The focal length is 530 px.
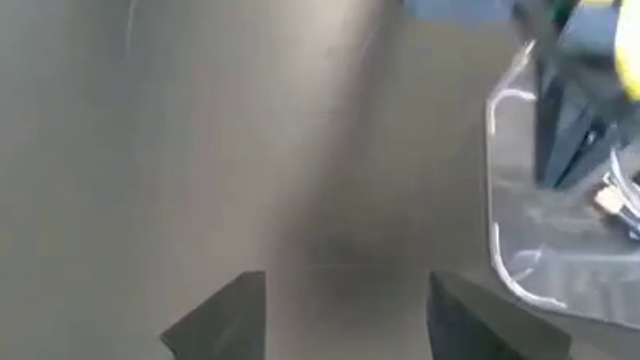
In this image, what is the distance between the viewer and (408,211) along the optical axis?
29.2 cm

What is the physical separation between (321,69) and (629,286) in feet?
0.705

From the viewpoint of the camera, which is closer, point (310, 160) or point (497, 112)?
point (310, 160)

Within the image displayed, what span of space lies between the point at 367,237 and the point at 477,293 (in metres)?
0.187

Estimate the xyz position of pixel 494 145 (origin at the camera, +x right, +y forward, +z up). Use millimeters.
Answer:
(105, 330, 20)

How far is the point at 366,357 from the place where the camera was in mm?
246

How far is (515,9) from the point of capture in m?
0.165

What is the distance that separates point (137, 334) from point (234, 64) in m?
0.162

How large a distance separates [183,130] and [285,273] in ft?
0.308

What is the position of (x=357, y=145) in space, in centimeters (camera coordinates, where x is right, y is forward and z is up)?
(2.1, 30.6, 1.9)

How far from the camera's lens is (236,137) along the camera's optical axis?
289mm

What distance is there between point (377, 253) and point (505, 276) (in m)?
0.072

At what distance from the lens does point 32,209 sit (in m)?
0.243

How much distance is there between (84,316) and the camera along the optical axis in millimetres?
225

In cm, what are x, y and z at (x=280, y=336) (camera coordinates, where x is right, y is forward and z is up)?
(-1.8, 24.2, -7.2)

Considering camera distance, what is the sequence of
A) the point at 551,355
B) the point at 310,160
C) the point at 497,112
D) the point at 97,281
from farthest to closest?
the point at 497,112 > the point at 310,160 > the point at 97,281 > the point at 551,355

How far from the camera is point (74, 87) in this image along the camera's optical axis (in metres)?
0.281

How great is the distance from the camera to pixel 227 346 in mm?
69

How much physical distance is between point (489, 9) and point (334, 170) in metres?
0.144

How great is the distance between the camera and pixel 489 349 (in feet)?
0.262

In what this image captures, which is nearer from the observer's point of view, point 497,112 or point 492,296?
point 492,296

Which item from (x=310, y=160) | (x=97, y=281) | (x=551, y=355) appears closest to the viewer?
(x=551, y=355)
